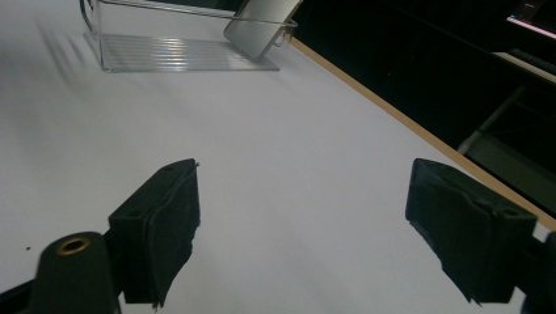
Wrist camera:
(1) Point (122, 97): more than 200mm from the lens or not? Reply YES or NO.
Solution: YES
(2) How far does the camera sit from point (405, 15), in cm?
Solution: 109.0cm
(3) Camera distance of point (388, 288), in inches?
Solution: 8.2in
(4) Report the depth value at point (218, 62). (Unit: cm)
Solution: 40.1cm
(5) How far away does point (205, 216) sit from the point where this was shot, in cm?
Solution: 20.5cm
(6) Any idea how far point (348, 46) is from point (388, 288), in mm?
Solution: 1496mm
